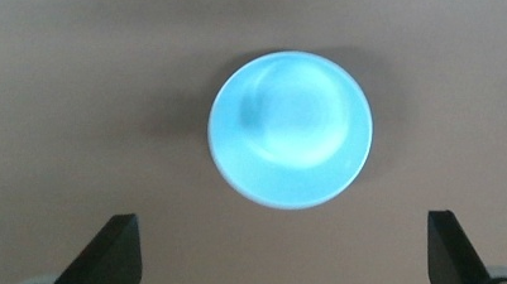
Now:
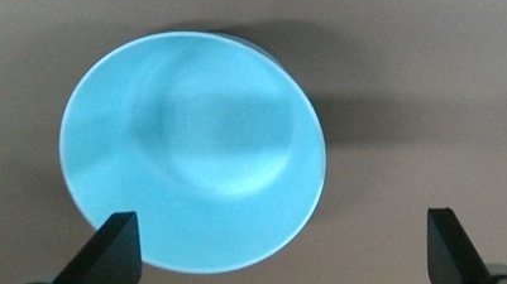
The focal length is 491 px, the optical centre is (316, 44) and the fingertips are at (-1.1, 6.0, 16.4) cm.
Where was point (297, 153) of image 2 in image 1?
[353, 131]
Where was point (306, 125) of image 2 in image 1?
[359, 113]
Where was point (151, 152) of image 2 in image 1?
[252, 135]
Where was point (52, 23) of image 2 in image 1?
[190, 52]
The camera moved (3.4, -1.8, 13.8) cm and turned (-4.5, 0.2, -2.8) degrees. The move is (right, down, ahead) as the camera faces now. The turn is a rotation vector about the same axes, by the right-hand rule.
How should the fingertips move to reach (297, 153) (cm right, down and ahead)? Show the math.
Same point in image 1: (353, 131)
Lens distortion: small
With the camera's turn undone = (353, 131) rotated by (4.5, -0.2, 2.8) degrees = (348, 93)
Parallax in y = 93 - 153 = -60 px
Pixels from centre = 93 - 44 = 49 px
Depth = (focal length * move down - pixels from centre * move ahead) / parallax = (491 * (-1.8) - 49 * 13.8) / (-60) = (-883.8 - 676.2) / (-60) = -1560 / (-60) = 26.0 cm
Right of the camera = (x - centre x) * depth / focal length = (297 - 316) * 26.0 / 491 = -1.0 cm
Down from the camera = (y - centre y) * depth / focal length = (153 - 44) * 26.0 / 491 = 5.8 cm
Offset = (right, down, depth) - fingertips = (-1.0, 5.8, 26.0) - (-1.1, 6.0, 16.4) = (0.1, -0.2, 9.6) cm
If I closed now, would that point be between the fingertips? no
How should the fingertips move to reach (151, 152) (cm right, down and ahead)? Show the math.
Same point in image 1: (252, 135)
Lens distortion: small
With the camera's turn undone = (252, 135) rotated by (4.5, -0.2, 2.8) degrees = (248, 92)
Parallax in x = 248 - 151 = 97 px
Pixels from centre = 248 - 316 = -68 px
Depth = (focal length * move right - pixels from centre * move ahead) / parallax = (491 * 3.4 - (-68) * 13.8) / 97 = (1669.4 - (-938.4)) / 97 = 2607.8 / 97 = 26.9 cm
Right of the camera = (x - centre x) * depth / focal length = (151 - 316) * 26.9 / 491 = -9.0 cm
Down from the camera = (y - centre y) * depth / focal length = (152 - 44) * 26.9 / 491 = 5.9 cm
Offset = (right, down, depth) - fingertips = (-9.0, 5.9, 26.9) - (-1.1, 6.0, 16.4) = (-7.9, -0.1, 10.5) cm
If I closed now, would that point be between the fingertips? no
